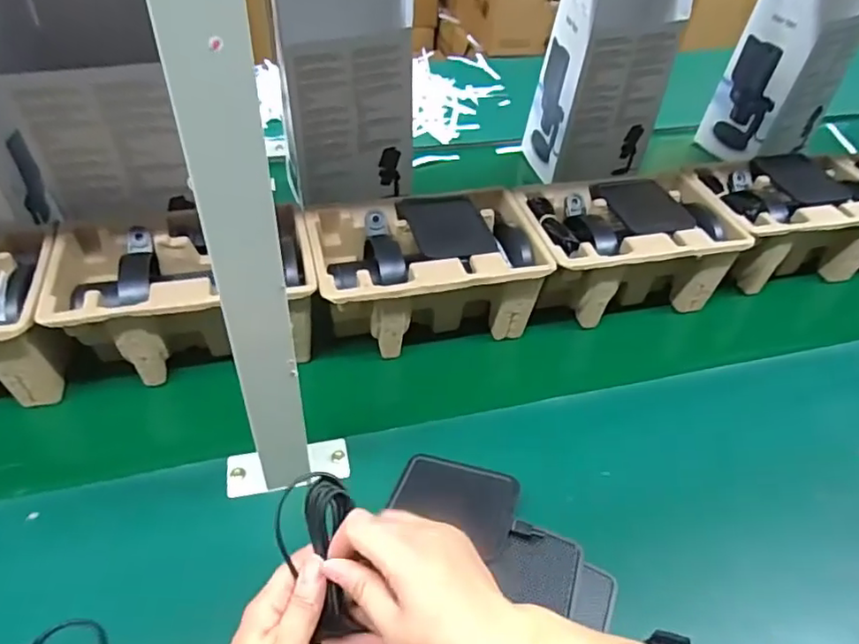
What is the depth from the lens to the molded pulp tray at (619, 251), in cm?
68.7
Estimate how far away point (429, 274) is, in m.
0.570
